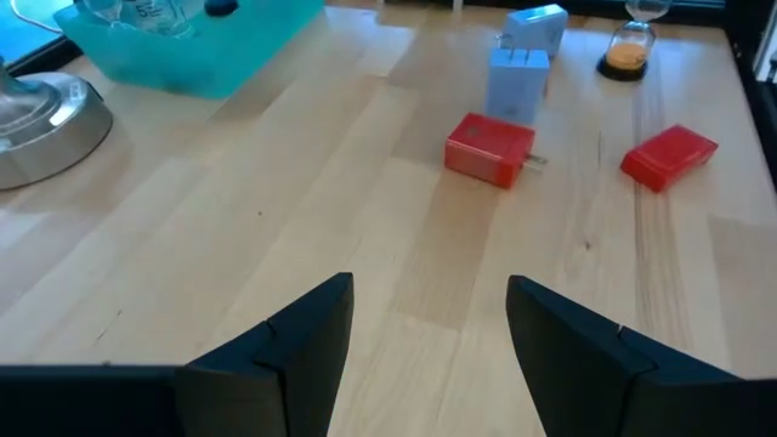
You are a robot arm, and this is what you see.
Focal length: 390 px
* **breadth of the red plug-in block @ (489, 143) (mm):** 57
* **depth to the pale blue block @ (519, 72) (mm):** 309
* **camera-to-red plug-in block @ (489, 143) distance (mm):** 291
